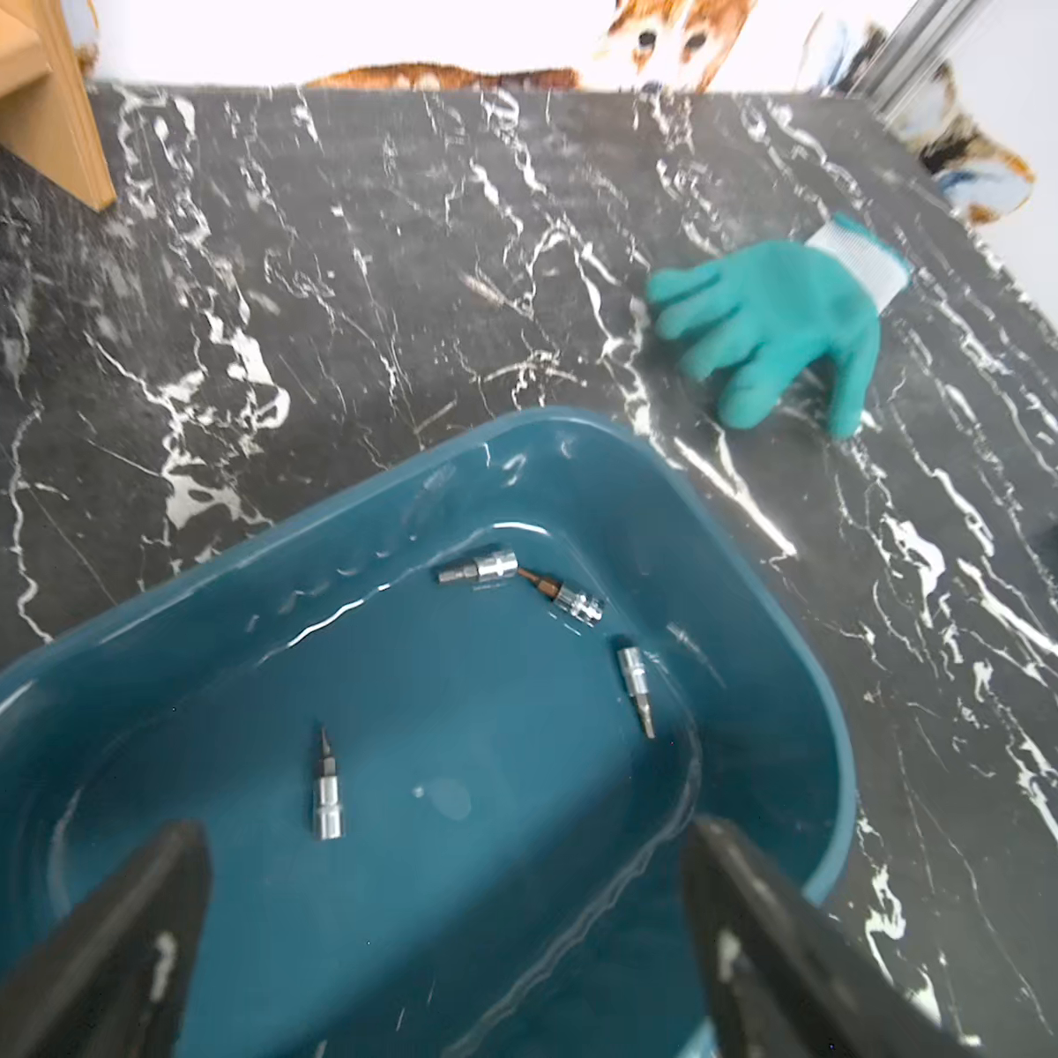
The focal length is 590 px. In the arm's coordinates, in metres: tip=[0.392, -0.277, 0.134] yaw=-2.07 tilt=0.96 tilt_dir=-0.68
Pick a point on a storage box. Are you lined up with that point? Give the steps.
Storage box: at (172, 642)
Going straight down, the gripper lands at: (362, 842)
Error right in the image ~ -0.065 m
Error up in the image ~ 0.051 m
Image right, in the arm's axes = (cos(yaw), sin(yaw)) = (cos(-2.07), sin(-2.07)) = (-0.479, -0.878)
Image up, in the arm's axes = (-sin(yaw), cos(yaw)) = (0.878, -0.479)
Move = error right * image right + error up * image up = -0.065 * (-0.479, -0.878) + 0.051 * (0.878, -0.479) = (0.076, 0.033) m
Target = tip + move = (0.392, -0.277) + (0.076, 0.033) = (0.468, -0.244) m
Distance to move = sqrt(0.076**2 + 0.033**2) = 0.083 m
Lined up (within 0.02 m)? 0.083 >= 0.02, so no
